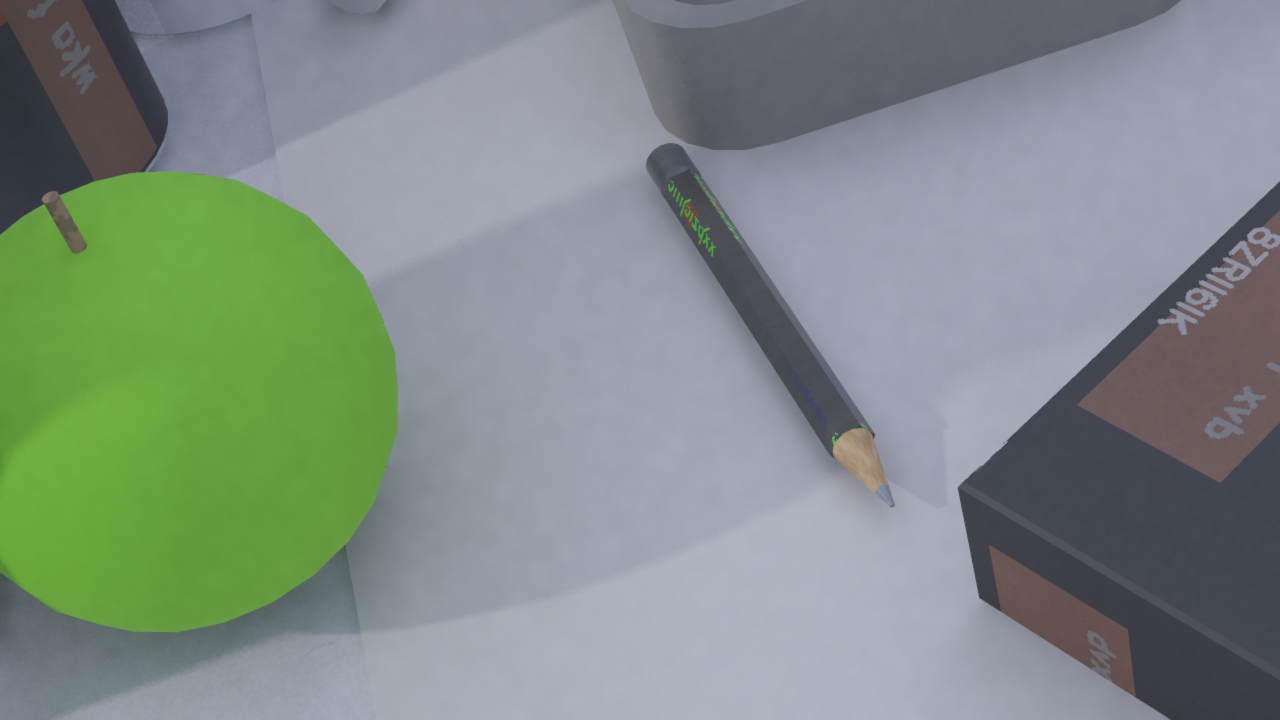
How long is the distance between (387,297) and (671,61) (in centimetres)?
6.8

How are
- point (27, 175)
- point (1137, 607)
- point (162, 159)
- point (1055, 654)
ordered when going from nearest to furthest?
point (1137, 607) → point (1055, 654) → point (27, 175) → point (162, 159)

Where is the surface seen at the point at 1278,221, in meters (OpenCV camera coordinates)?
(0.095, -0.021, 0.324)

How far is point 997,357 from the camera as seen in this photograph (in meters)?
0.355

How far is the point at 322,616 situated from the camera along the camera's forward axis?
13.86 inches

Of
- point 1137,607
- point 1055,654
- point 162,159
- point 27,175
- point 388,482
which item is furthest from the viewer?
point 162,159

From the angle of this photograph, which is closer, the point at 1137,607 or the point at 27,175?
the point at 1137,607

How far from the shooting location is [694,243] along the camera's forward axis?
38.5cm

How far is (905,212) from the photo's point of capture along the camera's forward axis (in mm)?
384

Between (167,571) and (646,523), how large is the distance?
0.077m

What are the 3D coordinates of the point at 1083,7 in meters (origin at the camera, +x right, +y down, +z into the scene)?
(0.081, -0.065, 0.399)

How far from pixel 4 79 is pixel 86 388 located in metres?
0.120

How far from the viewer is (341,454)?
32.5 centimetres

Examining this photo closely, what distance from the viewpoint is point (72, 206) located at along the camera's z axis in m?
0.330

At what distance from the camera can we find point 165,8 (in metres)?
0.471

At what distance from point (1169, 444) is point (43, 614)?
188mm

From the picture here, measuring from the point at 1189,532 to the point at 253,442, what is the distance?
0.131 metres

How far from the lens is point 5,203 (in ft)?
1.391

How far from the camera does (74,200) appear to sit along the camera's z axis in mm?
332

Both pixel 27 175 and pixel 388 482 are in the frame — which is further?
pixel 27 175

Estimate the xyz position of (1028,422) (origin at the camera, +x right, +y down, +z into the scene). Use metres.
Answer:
(0.055, 0.009, 0.308)
